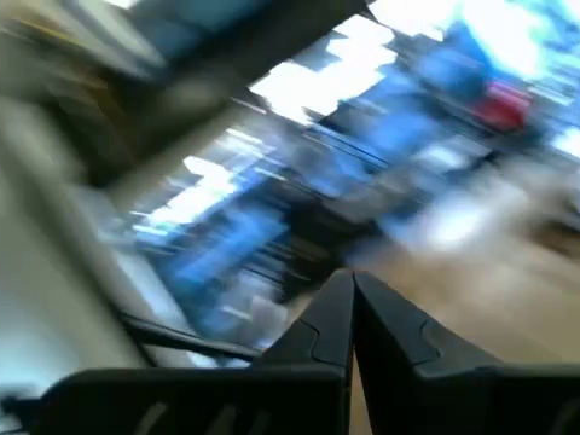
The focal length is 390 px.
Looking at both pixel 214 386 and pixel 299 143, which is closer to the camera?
pixel 214 386

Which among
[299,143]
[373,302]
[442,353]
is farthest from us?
[299,143]

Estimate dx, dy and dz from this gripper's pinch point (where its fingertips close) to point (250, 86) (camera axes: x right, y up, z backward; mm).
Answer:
(-270, 878, -2484)

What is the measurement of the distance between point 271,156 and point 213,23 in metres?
0.970

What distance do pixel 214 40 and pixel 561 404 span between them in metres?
2.883

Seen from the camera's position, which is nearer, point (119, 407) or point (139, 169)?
point (119, 407)

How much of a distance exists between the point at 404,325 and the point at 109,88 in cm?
292.2

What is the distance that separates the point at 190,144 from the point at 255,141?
16.61 inches

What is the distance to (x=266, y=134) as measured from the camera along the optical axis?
2557 millimetres

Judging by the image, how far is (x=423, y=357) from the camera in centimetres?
5.9

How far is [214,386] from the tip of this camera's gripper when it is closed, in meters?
0.077

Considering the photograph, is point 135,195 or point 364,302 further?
point 135,195

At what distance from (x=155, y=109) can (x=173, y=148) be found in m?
0.279

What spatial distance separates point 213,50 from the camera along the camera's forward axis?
261.0 cm

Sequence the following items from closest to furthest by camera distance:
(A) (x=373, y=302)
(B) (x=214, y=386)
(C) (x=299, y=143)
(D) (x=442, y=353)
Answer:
(B) (x=214, y=386)
(D) (x=442, y=353)
(A) (x=373, y=302)
(C) (x=299, y=143)

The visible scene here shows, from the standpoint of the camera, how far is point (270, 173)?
253.1 cm

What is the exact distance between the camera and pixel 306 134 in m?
2.545

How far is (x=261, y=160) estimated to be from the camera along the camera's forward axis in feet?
8.340

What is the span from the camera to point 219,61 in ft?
8.550

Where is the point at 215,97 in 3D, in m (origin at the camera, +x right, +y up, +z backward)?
(-0.478, 0.784, -2.594)

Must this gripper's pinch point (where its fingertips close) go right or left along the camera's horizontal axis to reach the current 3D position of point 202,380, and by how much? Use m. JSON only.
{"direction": "left", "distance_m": 0.026}

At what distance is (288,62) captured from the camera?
2.600m

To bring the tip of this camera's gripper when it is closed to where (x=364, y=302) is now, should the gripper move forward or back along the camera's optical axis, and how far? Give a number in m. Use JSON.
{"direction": "back", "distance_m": 0.024}

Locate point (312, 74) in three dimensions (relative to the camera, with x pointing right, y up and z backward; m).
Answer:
(0.152, 0.945, -2.583)

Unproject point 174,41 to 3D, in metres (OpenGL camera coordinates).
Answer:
(-0.749, 1.150, -2.613)

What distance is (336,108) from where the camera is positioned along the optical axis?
2.550m

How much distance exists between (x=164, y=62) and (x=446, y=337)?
2870mm
